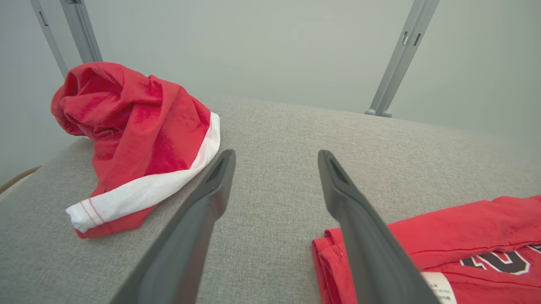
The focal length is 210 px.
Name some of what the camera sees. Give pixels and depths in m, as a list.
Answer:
- pale wall (253,46): 0.635 m

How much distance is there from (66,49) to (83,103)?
62.3 centimetres

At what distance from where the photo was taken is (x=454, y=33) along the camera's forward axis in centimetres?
57.5

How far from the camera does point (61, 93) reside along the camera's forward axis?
0.674ft

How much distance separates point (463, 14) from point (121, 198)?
34.29 inches

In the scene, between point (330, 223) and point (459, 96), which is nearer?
point (330, 223)

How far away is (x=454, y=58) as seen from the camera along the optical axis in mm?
618

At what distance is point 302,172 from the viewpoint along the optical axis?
257 millimetres

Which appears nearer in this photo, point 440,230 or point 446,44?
point 440,230

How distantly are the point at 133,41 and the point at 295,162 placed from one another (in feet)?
2.296

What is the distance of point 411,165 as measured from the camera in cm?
28.7

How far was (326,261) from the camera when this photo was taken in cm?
15.4

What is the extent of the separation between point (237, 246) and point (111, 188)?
12.5cm

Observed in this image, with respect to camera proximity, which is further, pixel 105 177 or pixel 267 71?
pixel 267 71

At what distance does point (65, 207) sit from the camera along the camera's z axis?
7.83 inches

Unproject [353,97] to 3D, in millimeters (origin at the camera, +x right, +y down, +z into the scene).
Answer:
(290, -166, 713)

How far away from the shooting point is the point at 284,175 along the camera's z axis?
252mm

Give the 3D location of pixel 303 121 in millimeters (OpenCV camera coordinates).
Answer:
(58, -41, 362)
